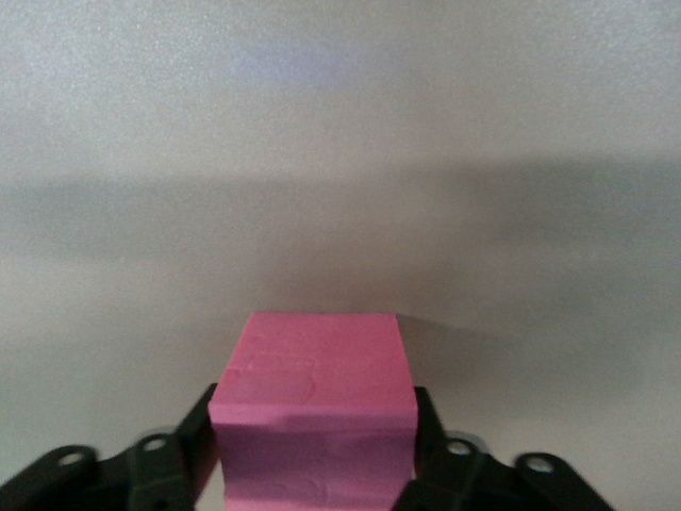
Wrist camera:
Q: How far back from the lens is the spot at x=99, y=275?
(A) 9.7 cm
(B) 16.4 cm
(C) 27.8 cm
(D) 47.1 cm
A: B
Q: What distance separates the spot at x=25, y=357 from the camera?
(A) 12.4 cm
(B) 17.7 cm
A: B
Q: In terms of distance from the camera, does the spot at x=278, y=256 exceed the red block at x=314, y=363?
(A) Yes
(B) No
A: A
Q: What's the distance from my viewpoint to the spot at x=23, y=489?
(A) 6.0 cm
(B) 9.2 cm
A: B
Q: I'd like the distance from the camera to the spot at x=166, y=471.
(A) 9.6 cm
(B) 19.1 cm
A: A
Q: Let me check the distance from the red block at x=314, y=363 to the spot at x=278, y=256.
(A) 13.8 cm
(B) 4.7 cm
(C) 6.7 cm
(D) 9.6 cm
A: B
